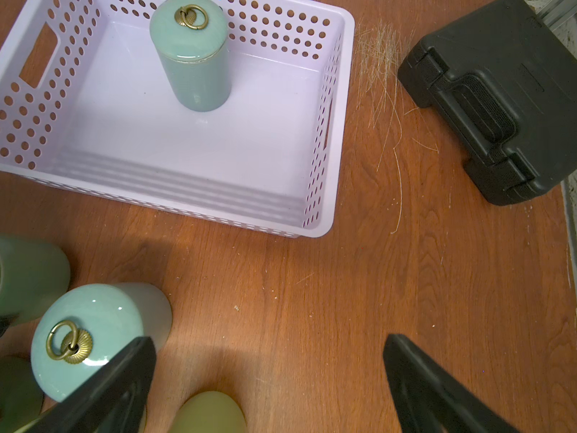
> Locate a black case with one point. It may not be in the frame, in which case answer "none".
(520, 86)
